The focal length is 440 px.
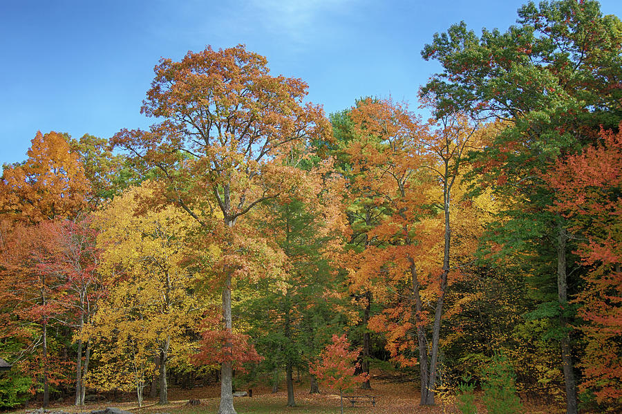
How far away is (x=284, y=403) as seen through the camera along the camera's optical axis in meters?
19.6

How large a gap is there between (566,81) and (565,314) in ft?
25.1

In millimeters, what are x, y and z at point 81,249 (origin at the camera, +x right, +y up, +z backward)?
(-12456, -2292, -23812)

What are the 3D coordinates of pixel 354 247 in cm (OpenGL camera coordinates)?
(238, -225, -2414)

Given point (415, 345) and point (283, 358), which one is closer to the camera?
point (283, 358)

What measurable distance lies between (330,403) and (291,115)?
1269 centimetres

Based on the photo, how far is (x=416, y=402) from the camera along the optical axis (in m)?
19.2

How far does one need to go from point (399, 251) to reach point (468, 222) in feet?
13.3

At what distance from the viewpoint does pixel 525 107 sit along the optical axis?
15.1 m

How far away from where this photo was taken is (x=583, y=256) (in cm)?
1202

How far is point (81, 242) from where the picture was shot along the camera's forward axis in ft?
75.4

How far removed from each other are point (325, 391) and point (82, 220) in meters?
17.7

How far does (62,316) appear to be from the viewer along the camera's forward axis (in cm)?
2525

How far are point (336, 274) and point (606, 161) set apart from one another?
40.5 ft

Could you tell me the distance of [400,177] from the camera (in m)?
19.0

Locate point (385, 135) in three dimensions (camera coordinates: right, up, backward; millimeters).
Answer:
(3376, 3236, -19719)

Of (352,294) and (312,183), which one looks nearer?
(312,183)

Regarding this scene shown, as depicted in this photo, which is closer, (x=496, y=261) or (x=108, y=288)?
(x=496, y=261)

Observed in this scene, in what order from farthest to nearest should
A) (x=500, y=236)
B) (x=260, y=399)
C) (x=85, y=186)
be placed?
(x=85, y=186), (x=260, y=399), (x=500, y=236)

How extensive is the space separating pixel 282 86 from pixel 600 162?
10555mm

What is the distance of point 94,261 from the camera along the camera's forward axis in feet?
73.6

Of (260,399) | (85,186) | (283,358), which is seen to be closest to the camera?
(283,358)

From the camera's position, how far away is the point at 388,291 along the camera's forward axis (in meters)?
21.4
